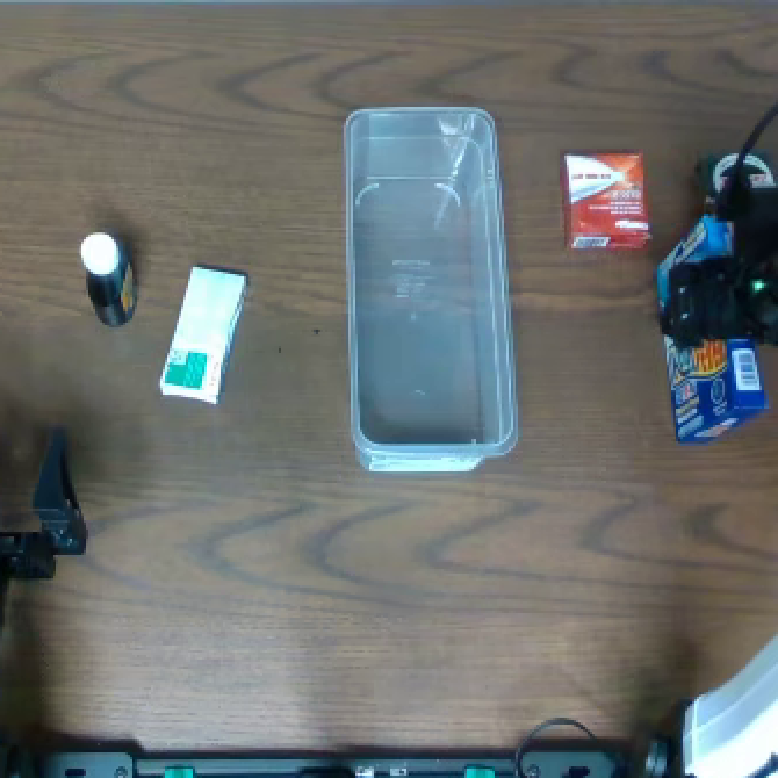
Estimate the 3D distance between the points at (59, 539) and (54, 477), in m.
0.045
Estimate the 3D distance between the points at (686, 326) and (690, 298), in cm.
2.2
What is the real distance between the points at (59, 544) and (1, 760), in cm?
14.4
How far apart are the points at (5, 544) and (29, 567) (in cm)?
3.7
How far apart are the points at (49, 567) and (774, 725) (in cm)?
46.0
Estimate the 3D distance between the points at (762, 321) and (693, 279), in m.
0.066
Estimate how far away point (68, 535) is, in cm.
71.4
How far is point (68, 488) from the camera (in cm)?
75.0
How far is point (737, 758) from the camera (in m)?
0.636
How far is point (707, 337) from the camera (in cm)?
81.7
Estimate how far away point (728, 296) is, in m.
0.817
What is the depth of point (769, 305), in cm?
77.3
